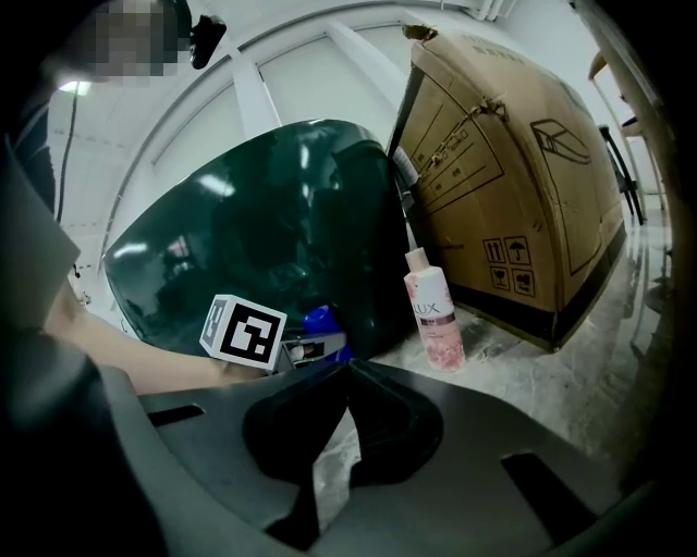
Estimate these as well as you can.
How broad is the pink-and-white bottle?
5.6 centimetres
